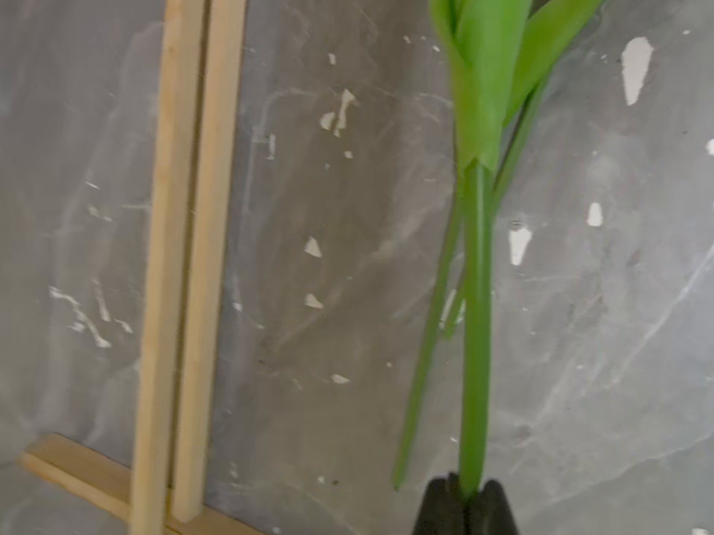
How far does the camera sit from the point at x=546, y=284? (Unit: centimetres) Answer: approx. 24 centimetres
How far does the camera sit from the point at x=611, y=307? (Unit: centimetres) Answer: approx. 22 centimetres
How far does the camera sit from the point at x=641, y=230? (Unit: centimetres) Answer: approx. 21 centimetres
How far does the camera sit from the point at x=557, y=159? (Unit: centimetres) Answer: approx. 22 centimetres
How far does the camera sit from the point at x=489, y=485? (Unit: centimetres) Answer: approx. 9 centimetres
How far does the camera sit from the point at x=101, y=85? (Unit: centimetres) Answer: approx. 36 centimetres
